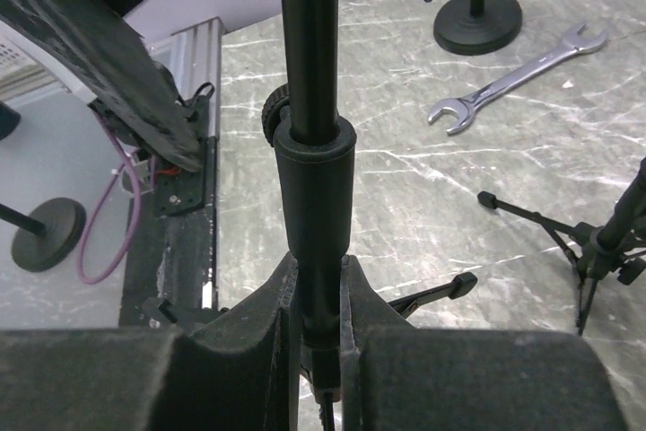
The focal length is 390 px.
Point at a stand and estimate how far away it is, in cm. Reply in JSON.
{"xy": [478, 24], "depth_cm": 49.2}
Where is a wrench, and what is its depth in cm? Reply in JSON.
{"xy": [462, 107], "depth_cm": 45.0}
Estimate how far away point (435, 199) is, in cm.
41.2
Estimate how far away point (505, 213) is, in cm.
38.5
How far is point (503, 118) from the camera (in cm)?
43.6
